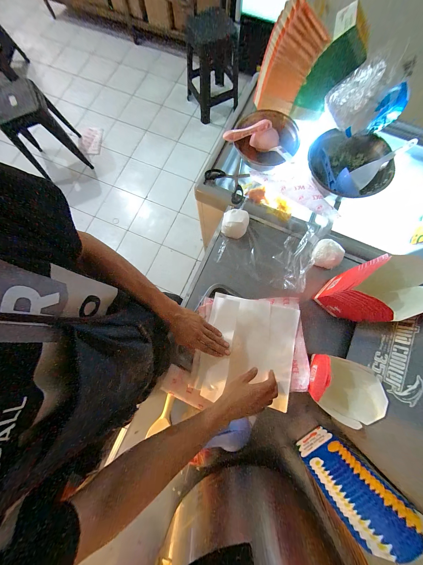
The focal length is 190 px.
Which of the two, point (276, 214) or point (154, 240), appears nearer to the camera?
point (276, 214)

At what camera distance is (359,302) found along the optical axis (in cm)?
39.3

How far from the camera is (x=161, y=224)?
1.48 meters

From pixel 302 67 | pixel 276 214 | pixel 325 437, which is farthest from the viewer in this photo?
pixel 302 67

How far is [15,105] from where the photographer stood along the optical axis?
4.486 ft

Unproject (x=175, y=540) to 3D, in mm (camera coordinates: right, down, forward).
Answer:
(-70, 492, 362)

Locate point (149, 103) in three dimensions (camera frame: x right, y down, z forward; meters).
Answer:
(-0.571, -1.650, 1.746)

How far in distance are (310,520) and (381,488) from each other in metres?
0.17

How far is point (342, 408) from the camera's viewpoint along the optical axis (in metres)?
0.43

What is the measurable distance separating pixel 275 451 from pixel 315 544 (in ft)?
0.51

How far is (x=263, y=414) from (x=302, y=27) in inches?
46.89

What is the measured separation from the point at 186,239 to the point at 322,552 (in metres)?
1.41

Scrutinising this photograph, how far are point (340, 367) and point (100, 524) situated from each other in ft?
1.74

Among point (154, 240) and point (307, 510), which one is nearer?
point (307, 510)

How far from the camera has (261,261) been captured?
594mm

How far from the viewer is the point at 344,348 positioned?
1.741ft

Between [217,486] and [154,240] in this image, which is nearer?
[217,486]

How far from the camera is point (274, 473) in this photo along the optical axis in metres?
0.45

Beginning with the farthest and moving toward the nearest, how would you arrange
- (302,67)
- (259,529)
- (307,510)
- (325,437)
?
1. (302,67)
2. (325,437)
3. (307,510)
4. (259,529)

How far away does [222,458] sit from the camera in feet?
1.55

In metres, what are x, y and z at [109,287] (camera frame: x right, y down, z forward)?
(-0.160, 0.008, 0.296)

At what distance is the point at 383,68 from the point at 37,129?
2.08 metres

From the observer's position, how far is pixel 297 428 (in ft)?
1.71
